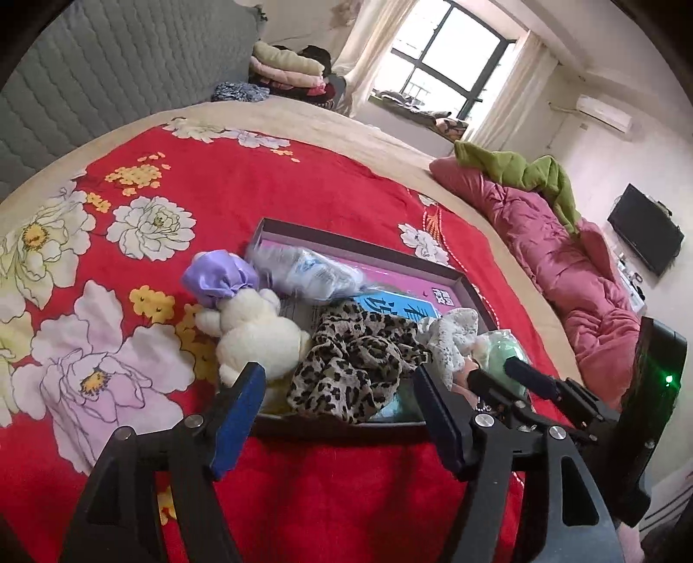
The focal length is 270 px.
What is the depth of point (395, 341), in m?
0.184
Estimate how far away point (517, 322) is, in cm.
41.2
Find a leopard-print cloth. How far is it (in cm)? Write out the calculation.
Location: (357, 360)
Edge pixels: (313, 346), (398, 386)
Apparent span = √((398 - 313)² + (386 - 346)²) = 94 px
Actual span ≈ 5.3 cm
Distance from the camera = focal length × actual span / apparent span = 270 × 5.3 / 94 = 15.2 cm
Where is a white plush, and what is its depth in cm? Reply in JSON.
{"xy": [251, 331], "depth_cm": 15.0}
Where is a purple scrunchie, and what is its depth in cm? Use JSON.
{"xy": [217, 274], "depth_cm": 15.4}
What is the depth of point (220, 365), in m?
0.138
